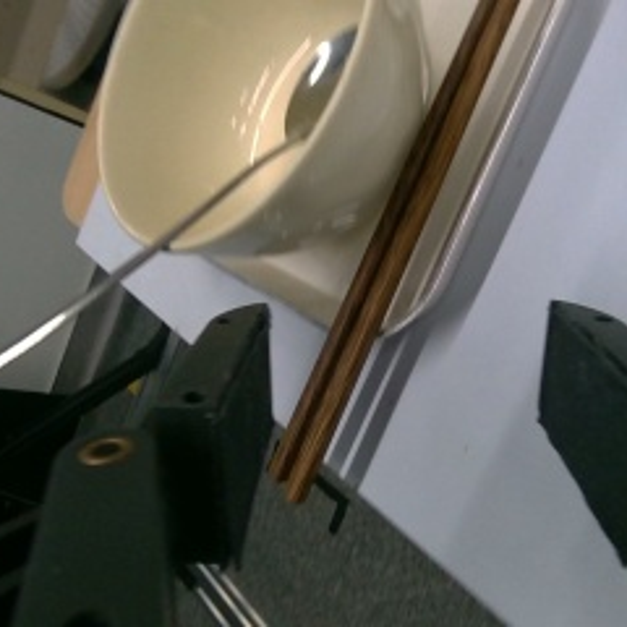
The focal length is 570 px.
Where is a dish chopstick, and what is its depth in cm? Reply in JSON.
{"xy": [356, 325], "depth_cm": 17.4}
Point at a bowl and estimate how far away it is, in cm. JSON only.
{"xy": [210, 61], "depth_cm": 21.2}
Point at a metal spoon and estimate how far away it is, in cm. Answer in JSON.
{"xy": [312, 97], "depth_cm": 20.0}
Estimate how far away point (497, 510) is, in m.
0.163
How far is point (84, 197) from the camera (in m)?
0.392
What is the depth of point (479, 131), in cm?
17.8
